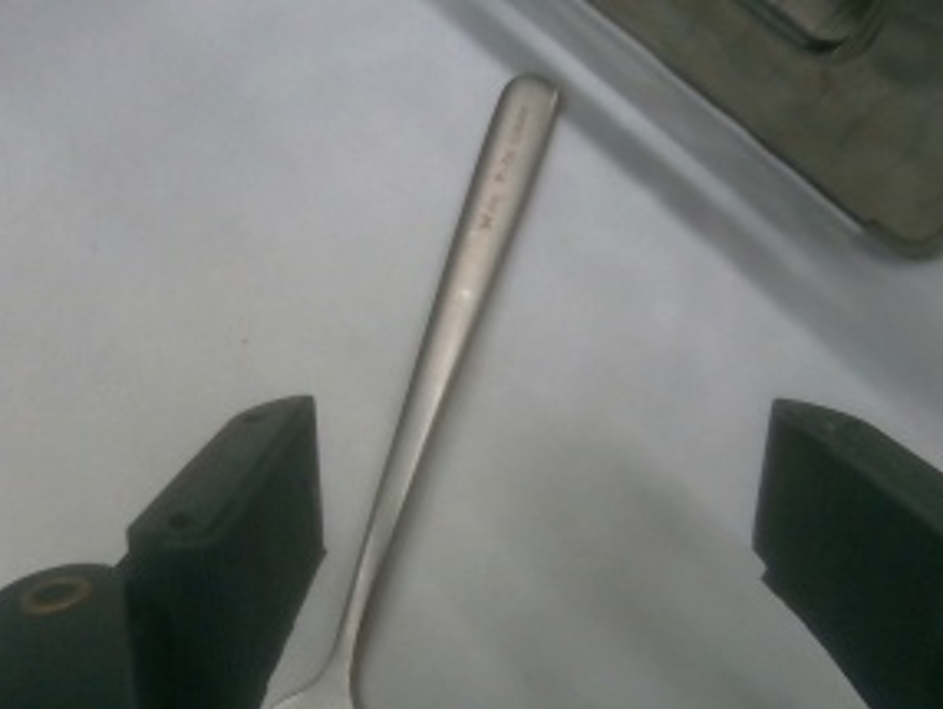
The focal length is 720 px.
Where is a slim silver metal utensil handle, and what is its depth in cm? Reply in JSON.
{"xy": [519, 126], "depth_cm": 15.3}
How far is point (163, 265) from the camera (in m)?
0.16
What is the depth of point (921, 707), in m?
0.07
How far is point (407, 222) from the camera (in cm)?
15.3
